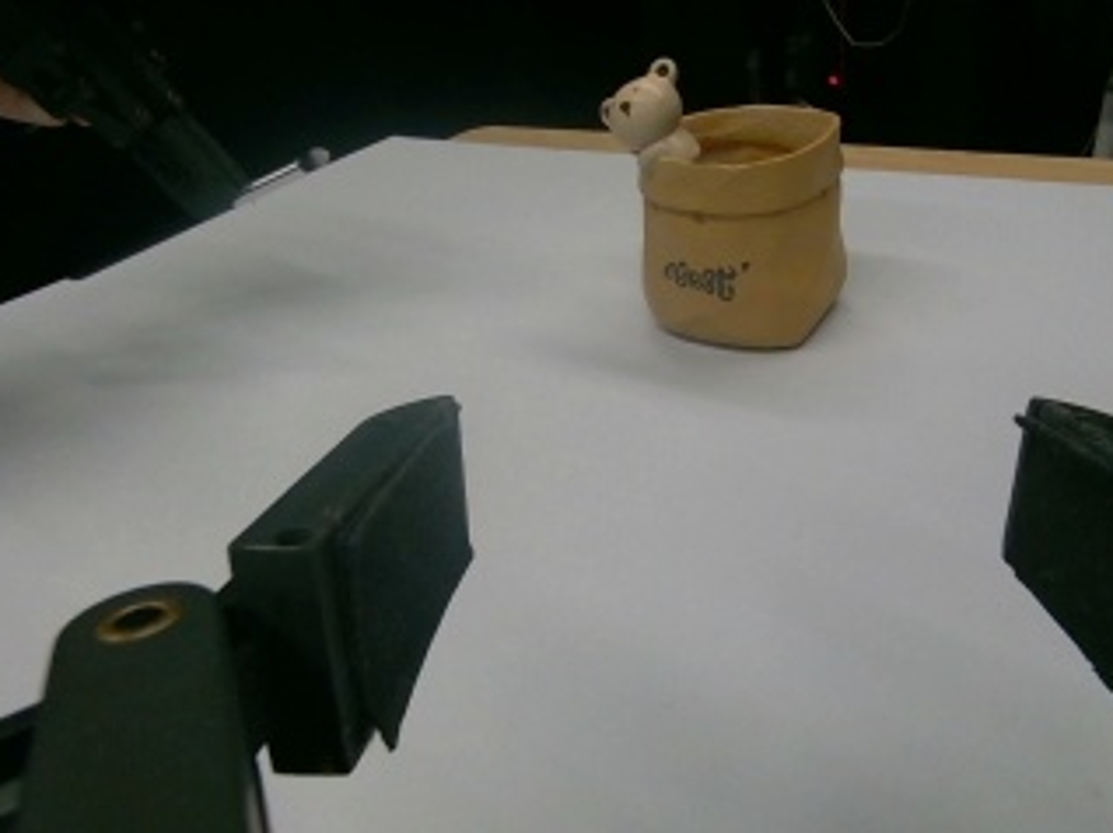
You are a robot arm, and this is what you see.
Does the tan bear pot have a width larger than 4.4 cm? yes
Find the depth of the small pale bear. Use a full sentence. In this image, the depth of the small pale bear is roughly 26.9 cm.
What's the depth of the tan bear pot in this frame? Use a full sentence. The depth at the tan bear pot is 27.9 cm.
